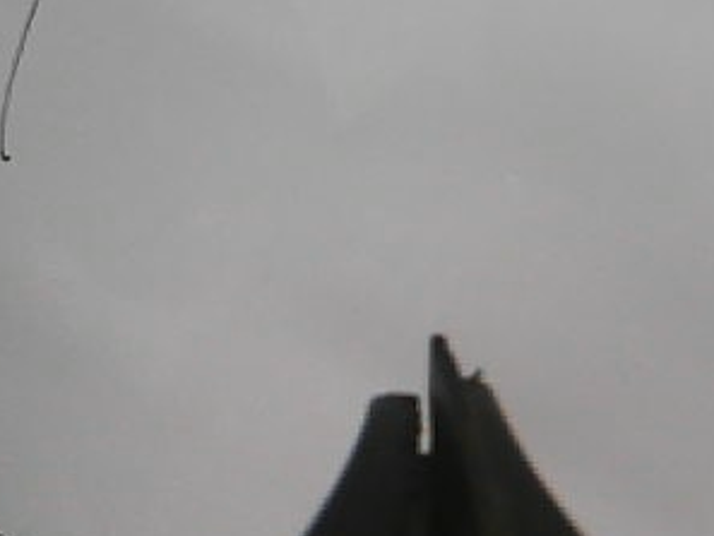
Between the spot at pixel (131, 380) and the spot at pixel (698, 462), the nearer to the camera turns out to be the spot at pixel (698, 462).
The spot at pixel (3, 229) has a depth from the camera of 448 mm.
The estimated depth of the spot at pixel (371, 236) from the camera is 382 mm.
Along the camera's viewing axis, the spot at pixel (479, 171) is 363 mm out.
